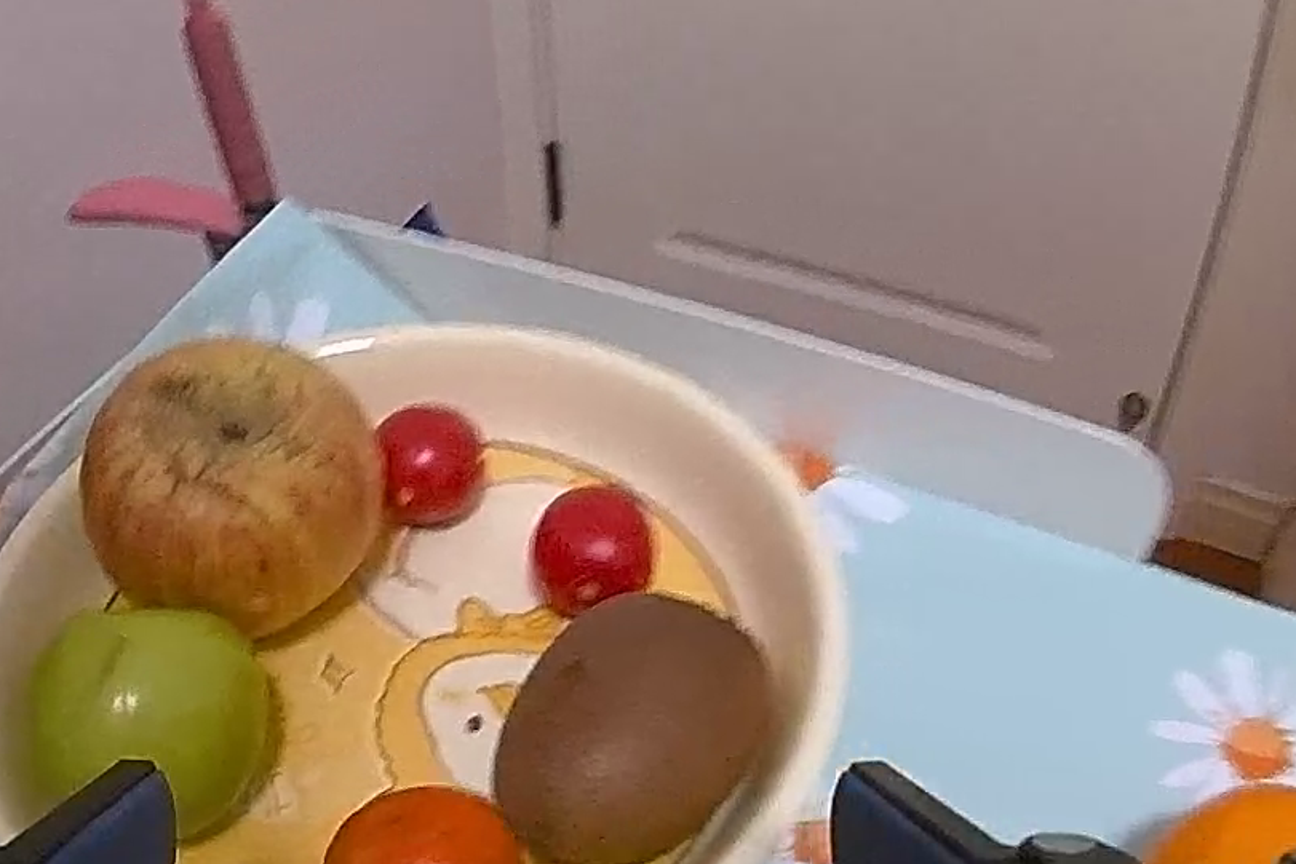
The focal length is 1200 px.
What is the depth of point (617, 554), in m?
0.277
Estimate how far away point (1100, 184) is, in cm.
106.0
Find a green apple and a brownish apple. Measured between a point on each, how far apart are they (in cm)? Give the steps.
Green apple: pixel (127, 685), depth: about 22.8 cm
Brownish apple: pixel (234, 462), depth: about 25.6 cm
Gap across the image: about 4.8 cm
Depth gap = 25.6 - 22.8 = 2.8 cm
Distance = sqrt(gap across the image^2 + depth gap^2) = sqrt(4.8^2 + 2.8^2) = 5.6 cm
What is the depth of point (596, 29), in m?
1.256
